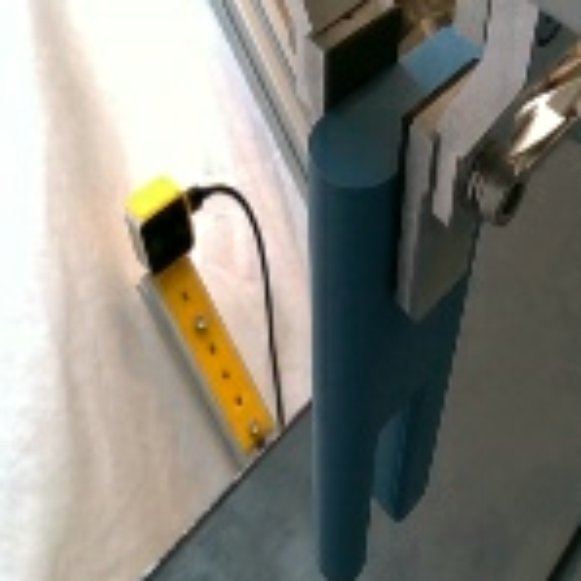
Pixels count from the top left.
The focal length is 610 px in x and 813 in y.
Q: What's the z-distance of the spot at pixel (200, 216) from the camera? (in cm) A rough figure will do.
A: 58 cm
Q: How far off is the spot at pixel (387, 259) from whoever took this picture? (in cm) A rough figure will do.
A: 13 cm
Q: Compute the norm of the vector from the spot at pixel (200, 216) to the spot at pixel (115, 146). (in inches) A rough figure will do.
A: 3 in
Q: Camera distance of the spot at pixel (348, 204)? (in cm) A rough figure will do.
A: 12 cm
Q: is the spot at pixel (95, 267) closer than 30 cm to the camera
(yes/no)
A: no
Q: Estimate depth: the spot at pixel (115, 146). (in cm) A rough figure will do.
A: 56 cm
